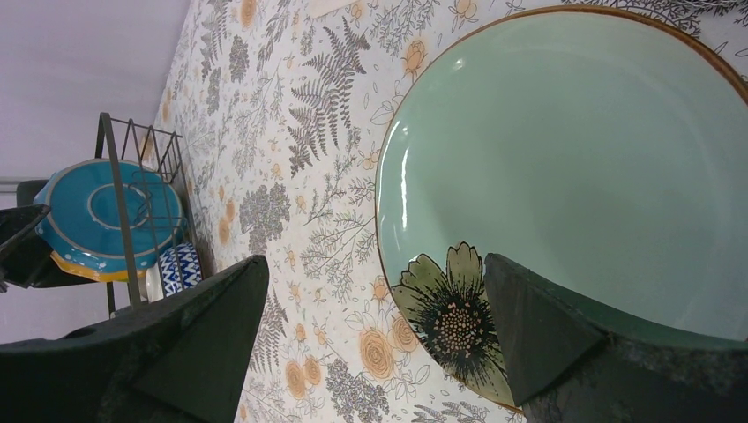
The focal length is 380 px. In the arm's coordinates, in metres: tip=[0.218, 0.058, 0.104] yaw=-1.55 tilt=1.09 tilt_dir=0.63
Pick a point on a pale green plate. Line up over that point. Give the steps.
Pale green plate: pixel (572, 168)
Going straight down, the gripper lands at: (508, 239)
Gap right in the picture ≈ 0.034 m
Gap up in the picture ≈ 0.039 m
Picture right, in the arm's axes = (cos(yaw), sin(yaw)) = (cos(-1.55), sin(-1.55)) = (0.021, -1.000)
Picture up, in the arm's axes = (-sin(yaw), cos(yaw)) = (1.000, 0.021)
Move = gap right * picture right + gap up * picture up = 0.034 * (0.021, -1.000) + 0.039 * (1.000, 0.021) = (0.040, -0.033) m
New position = tip + move = (0.218, 0.058) + (0.040, -0.033) = (0.258, 0.025) m
Distance to move = sqrt(0.040^2 + (-0.033)^2) = 0.052 m
Lined up before the move (within 0.02 m)? 0.052 >= 0.02, so no
